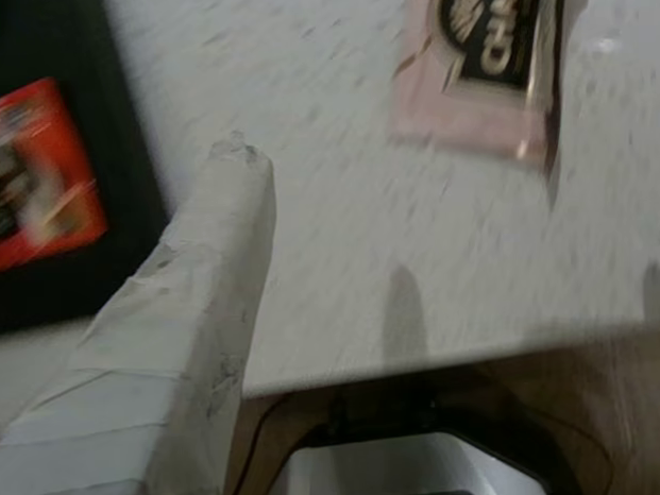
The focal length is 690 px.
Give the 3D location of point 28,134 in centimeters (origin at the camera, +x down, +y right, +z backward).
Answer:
(-4.4, -11.6, -28.6)

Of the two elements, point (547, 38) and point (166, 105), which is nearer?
point (547, 38)

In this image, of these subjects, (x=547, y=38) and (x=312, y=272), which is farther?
(x=312, y=272)

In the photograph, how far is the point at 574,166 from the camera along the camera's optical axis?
0.21 metres

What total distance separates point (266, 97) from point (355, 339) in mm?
94

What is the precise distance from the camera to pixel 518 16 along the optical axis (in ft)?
0.68

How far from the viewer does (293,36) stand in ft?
0.79

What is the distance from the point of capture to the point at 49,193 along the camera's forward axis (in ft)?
0.95

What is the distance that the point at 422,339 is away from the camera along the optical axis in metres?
0.25

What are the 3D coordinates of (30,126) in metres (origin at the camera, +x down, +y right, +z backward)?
(-0.047, -0.115, -0.285)

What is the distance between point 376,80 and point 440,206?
49 mm

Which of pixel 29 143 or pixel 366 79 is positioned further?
pixel 29 143

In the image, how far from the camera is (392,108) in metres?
0.23

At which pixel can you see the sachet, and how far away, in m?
[492,14], 0.212 m

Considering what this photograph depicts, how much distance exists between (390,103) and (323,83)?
25 mm

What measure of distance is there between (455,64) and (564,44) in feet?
0.12

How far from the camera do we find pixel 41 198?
0.951 feet

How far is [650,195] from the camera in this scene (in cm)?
20.7
